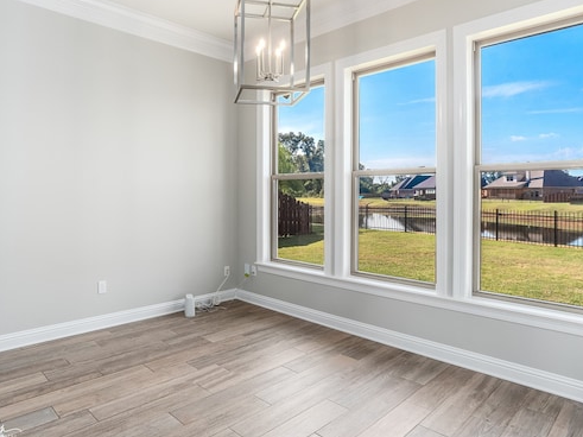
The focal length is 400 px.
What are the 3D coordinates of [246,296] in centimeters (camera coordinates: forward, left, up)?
(462, 53, -90)

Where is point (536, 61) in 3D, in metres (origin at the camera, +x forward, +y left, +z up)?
(2.76, -1.70, 1.10)

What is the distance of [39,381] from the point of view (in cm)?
263

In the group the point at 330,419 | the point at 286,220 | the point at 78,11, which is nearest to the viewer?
the point at 330,419

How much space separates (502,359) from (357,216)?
160 cm

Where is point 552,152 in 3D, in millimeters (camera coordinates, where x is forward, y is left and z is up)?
(2701, -1760, 447)

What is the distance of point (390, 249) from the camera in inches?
140

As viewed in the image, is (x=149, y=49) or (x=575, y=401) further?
(x=149, y=49)

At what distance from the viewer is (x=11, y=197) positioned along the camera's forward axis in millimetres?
3098

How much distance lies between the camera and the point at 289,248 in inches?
173

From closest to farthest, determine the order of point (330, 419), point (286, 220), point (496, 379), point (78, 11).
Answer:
point (330, 419), point (496, 379), point (78, 11), point (286, 220)

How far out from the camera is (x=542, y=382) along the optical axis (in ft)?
8.57

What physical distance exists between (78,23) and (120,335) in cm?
277

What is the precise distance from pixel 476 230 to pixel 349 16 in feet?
7.07

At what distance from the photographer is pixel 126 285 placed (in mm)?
3804

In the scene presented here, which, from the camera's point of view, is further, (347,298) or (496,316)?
(347,298)

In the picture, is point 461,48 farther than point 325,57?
No

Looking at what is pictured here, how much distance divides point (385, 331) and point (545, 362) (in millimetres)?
1134

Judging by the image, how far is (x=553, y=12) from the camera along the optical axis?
2518 mm

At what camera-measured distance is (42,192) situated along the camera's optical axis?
10.7 ft

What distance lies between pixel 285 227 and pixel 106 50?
2.48m

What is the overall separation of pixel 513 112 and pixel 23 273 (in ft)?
13.0

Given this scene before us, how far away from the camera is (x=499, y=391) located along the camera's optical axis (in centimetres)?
259
